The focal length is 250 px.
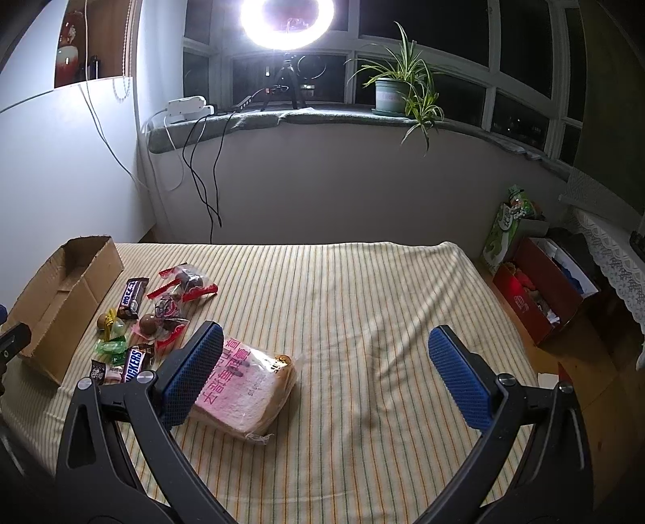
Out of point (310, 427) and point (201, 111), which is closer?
point (310, 427)

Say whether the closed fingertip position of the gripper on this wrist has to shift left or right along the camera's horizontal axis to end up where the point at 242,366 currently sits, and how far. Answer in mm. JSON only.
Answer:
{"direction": "left", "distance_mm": 70}

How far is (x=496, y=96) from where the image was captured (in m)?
1.095

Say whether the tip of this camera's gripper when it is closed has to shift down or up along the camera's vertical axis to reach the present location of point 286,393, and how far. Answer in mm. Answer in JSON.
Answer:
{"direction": "down", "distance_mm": 82}

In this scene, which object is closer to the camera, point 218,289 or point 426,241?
point 218,289

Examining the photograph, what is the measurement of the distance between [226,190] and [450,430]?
0.732 m

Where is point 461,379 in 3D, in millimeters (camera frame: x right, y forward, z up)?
(51, 72, -47)

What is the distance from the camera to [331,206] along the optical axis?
2.317 feet

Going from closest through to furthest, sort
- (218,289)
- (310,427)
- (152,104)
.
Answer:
(310,427) < (218,289) < (152,104)

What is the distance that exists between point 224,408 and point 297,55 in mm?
1537

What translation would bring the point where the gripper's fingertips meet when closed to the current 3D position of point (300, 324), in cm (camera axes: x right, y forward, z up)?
(-2.6, 14.5, -4.6)

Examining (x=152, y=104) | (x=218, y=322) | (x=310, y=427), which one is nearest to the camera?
(x=310, y=427)

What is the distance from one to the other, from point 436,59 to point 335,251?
1.411 m

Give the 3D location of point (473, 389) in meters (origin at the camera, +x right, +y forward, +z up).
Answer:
(0.051, 0.063, -0.046)

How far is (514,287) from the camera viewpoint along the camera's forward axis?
61.2cm

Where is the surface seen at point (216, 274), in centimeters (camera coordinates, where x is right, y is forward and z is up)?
(-15.6, 34.0, -3.2)

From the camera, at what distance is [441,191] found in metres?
0.685

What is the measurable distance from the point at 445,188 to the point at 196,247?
688 millimetres

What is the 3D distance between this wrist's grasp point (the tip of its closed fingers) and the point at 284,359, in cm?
9.5

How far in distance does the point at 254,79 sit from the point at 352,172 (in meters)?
1.057

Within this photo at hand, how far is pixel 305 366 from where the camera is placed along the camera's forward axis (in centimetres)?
22.8

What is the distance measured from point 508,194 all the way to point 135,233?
1.270 m

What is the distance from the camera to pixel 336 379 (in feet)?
0.710

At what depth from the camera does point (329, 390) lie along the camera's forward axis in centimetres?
20.6

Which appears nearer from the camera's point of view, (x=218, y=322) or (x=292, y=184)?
(x=218, y=322)

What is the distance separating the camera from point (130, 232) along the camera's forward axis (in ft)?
1.955

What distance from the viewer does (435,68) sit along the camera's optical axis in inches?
40.54
